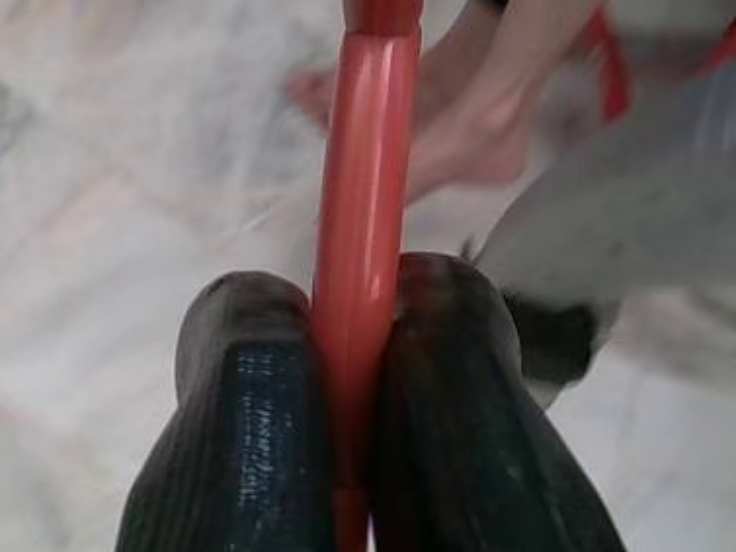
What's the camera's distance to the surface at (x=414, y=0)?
0.089 metres.
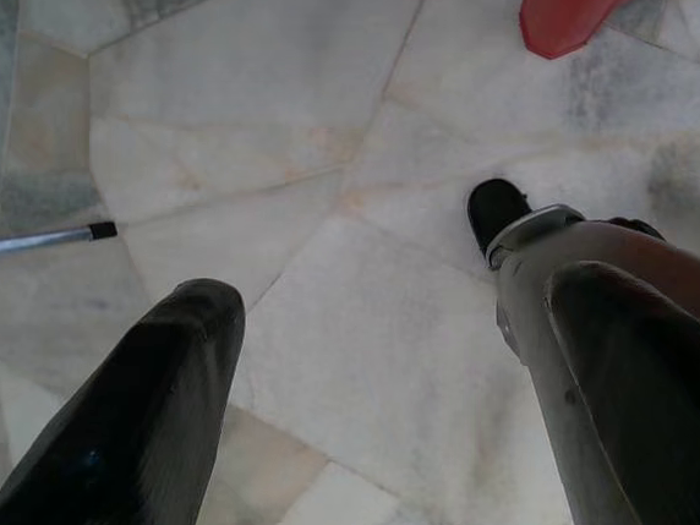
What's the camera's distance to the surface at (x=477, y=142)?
0.585 metres.
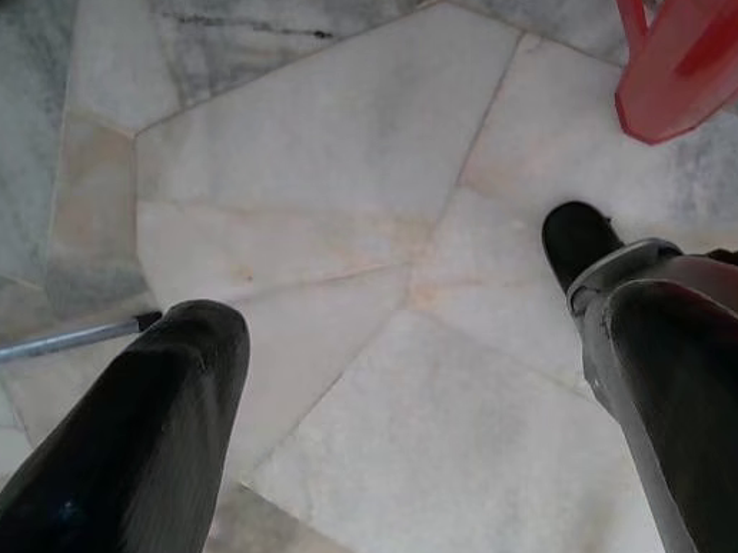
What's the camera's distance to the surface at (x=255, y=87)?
0.670 metres.
